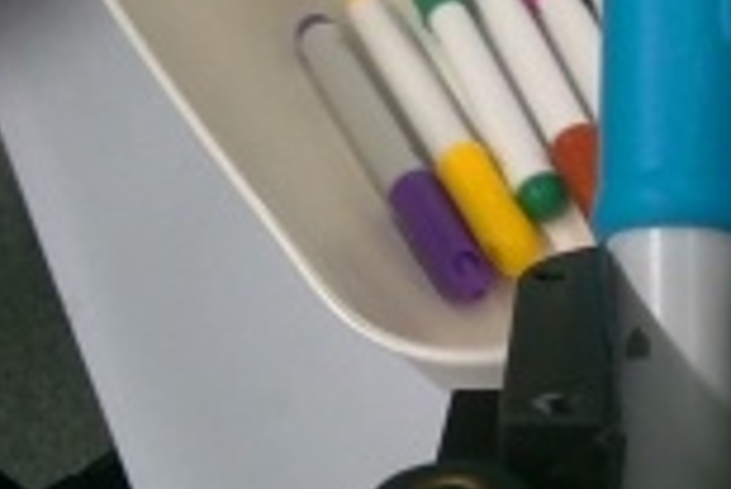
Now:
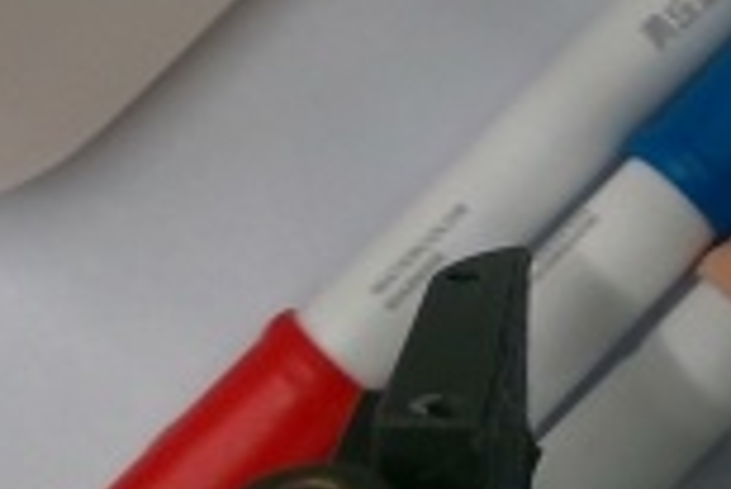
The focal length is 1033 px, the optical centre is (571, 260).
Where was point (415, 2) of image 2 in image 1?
out of view
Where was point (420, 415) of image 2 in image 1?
on the gripper
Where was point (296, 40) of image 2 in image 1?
out of view
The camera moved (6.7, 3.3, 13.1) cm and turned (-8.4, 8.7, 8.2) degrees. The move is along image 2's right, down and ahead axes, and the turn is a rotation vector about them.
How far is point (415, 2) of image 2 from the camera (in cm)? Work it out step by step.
In image 1: out of view, so can't triangulate
Depth: about 14.7 cm
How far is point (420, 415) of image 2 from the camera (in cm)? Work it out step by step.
In image 1: it moves with the camera, so can't triangulate
Depth: about 7.2 cm
